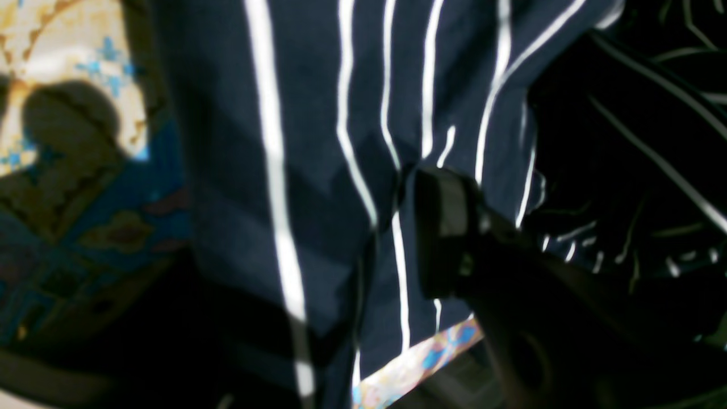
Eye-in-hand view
The spot at (52,246) — depth, in mm?
=> 77 mm.
What's the as-the-crow-flies distance from the spot at (36,284) to the spot at (29,305), in mm?
=> 6 mm.
Say the depth of the spot at (397,362). (in mm)
=> 187 mm.
Can you tell if the spot at (115,89) is closer to the camera than the spot at (406,384)?
=> Yes.
